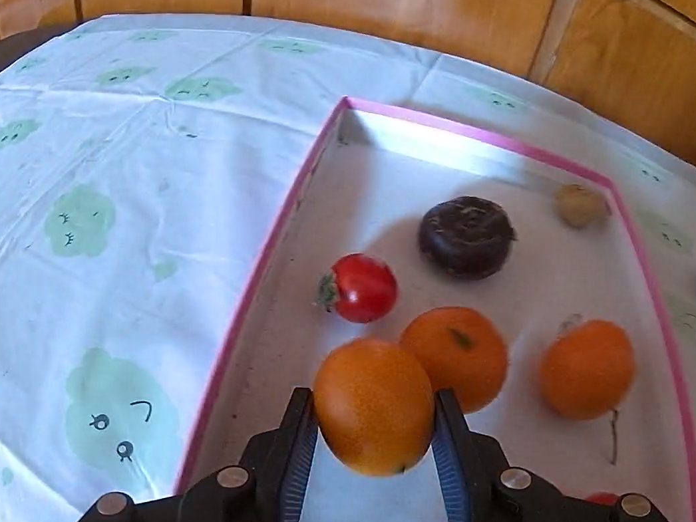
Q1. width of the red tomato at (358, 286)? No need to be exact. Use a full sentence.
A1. Edge to edge, the red tomato at (358, 286) spans 3 cm.

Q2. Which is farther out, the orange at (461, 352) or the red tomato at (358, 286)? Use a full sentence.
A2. When the orange at (461, 352) and the red tomato at (358, 286) are compared by camera distance, the farther is the red tomato.

